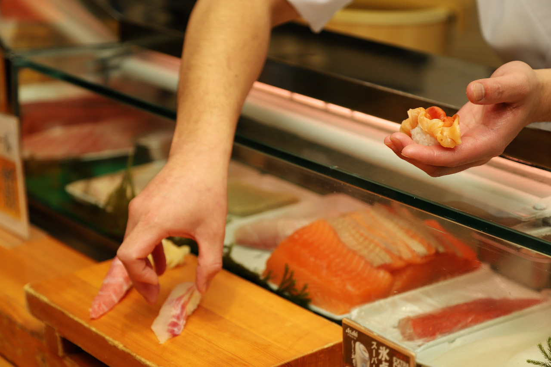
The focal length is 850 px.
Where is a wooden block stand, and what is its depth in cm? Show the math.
Pixel: (203, 335)
Edges: (29, 308), (340, 339)
Size in pixels = sqrt((340 - 29)^2 + (339 - 308)^2) = 313 px
Actual size ≈ 31.2 cm
Depth = focal length * actual size / size in pixels = 850 * 31.2 / 313 = 84.7 cm
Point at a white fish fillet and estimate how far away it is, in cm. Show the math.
Pixel: (293, 221)
Edges: (234, 241), (354, 199)
Size in pixels = sqrt((354 - 234)^2 + (241 - 199)^2) = 127 px
Actual size ≈ 14.2 cm
Depth = focal length * actual size / size in pixels = 850 * 14.2 / 127 = 95.0 cm
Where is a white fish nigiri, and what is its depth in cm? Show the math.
Pixel: (175, 311)
Edges: (159, 341), (194, 282)
Size in pixels = sqrt((194 - 159)^2 + (341 - 282)^2) = 69 px
Actual size ≈ 6.8 cm
Depth = focal length * actual size / size in pixels = 850 * 6.8 / 69 = 83.8 cm
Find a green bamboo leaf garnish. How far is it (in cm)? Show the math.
Pixel: (122, 197)
Edges: (117, 227), (131, 154)
Size in pixels = sqrt((131 - 117)^2 + (227 - 154)^2) = 74 px
Actual size ≈ 9.7 cm
Depth = focal length * actual size / size in pixels = 850 * 9.7 / 74 = 111.4 cm
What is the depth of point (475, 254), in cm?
74.4
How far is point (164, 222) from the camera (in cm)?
77.5
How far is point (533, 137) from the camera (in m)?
0.848
